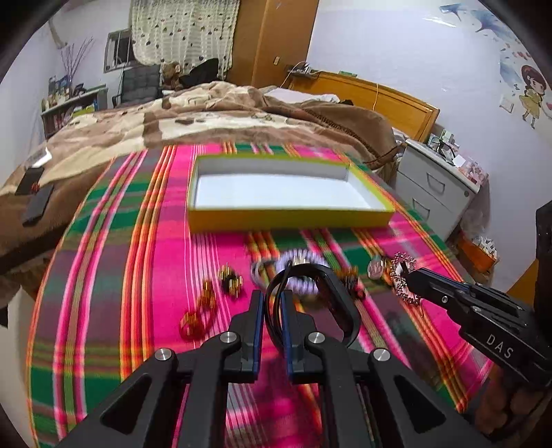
What's the z-distance of the empty yellow box at (x=289, y=219) from the camera?
9.5 inches.
Has the black wristband at (x=340, y=299) got more than 3 inches of space between it and the camera?
Yes.
How far does the camera sit from the plaid cloth at (x=113, y=275)?
6.4 inches.
Under 10 inches from the camera, point (x=196, y=303)?
Yes.
Which is nearer to us in this shot, point (x=164, y=248) or point (x=295, y=225)?
Point (x=164, y=248).
